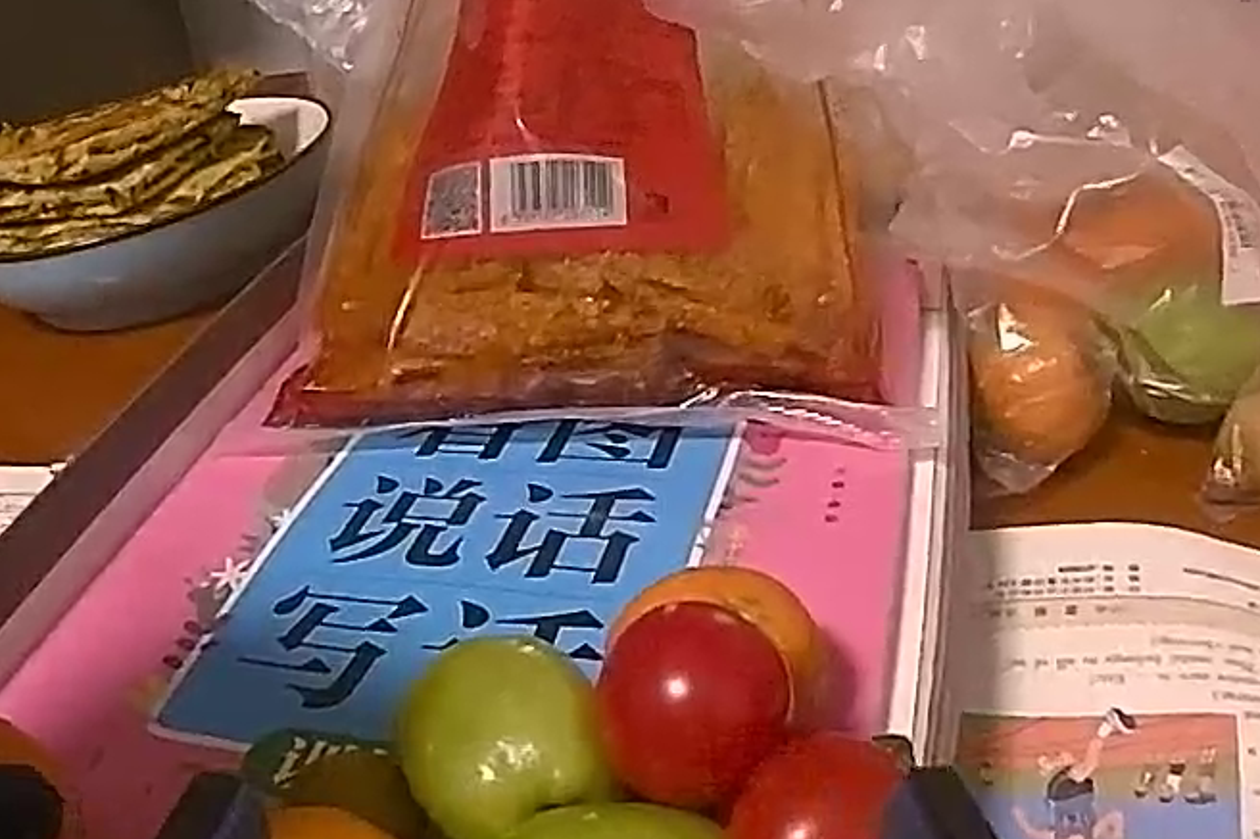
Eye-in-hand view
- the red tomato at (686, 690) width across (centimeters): 3
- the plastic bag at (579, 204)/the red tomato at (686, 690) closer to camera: red tomato
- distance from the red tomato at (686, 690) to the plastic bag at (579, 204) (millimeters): 174
